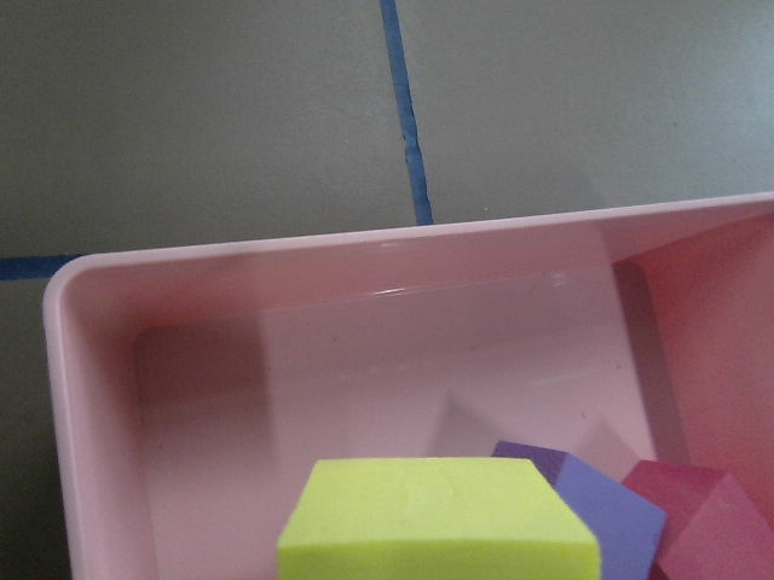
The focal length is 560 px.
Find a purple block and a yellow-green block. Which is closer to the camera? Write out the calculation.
Purple block: at (627, 525), depth: about 25.5 cm
Yellow-green block: at (450, 518), depth: about 10.8 cm
Depths: 10.8 < 25.5
Closer: yellow-green block
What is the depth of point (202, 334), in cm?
27.1
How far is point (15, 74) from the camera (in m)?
0.267
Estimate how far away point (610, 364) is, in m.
0.339
